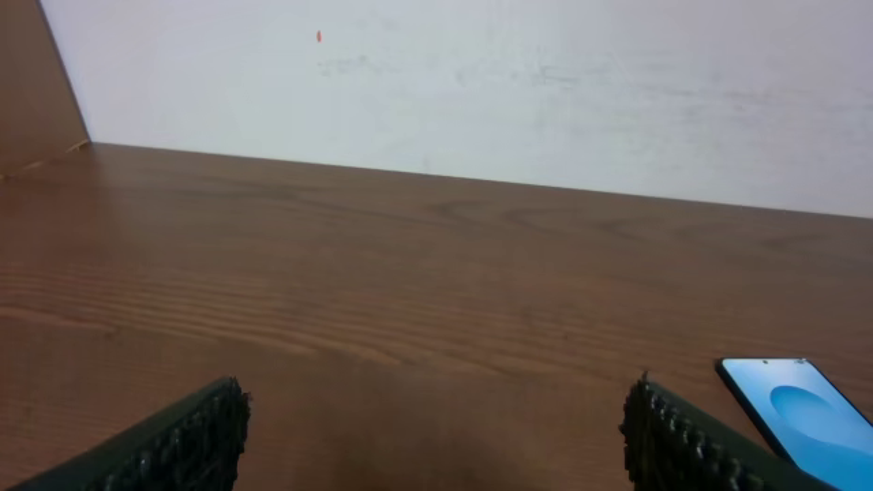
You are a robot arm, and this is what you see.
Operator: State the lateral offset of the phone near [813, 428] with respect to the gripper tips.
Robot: Right by 0.245 metres
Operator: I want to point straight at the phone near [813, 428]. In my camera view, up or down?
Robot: Down
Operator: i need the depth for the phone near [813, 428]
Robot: Roughly 0.287 metres
